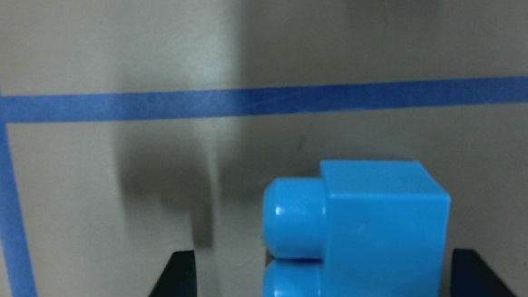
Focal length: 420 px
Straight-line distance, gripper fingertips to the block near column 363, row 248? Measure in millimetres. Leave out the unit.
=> 39
